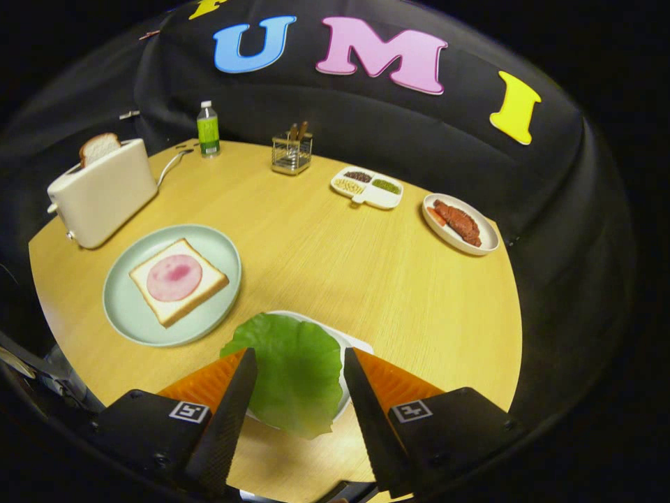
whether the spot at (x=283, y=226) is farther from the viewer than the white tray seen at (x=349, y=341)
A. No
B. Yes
B.
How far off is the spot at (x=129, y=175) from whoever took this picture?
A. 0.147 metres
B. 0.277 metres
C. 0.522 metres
B.
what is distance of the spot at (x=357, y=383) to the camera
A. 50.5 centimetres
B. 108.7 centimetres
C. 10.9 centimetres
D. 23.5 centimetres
C.
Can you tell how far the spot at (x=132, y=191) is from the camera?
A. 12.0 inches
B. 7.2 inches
A.
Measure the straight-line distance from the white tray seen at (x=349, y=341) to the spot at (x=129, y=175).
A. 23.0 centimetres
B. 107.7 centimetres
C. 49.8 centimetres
C.
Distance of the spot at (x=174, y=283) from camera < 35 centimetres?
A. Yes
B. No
A.
